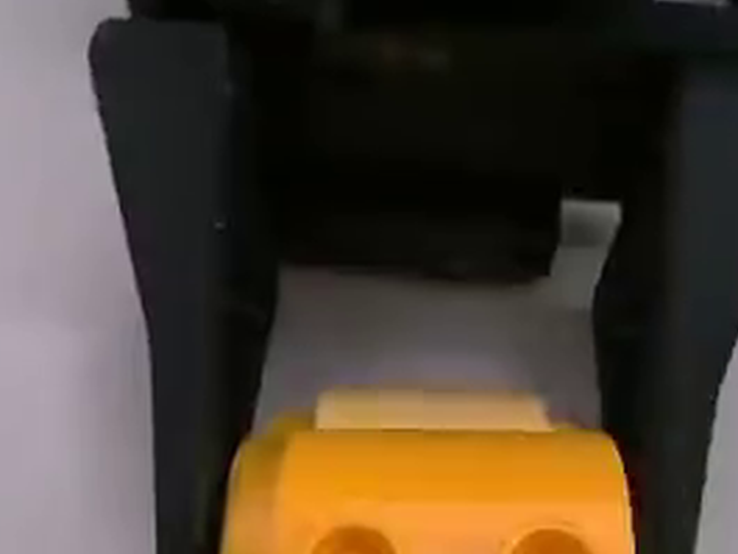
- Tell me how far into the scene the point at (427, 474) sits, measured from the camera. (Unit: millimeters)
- Approximately 102 mm
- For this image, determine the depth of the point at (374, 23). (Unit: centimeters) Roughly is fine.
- Approximately 16 cm
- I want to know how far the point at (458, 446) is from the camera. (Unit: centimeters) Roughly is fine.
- Approximately 11 cm
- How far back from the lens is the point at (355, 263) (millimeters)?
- Approximately 212 mm
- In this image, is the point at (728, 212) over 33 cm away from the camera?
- No
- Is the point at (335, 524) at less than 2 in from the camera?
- No
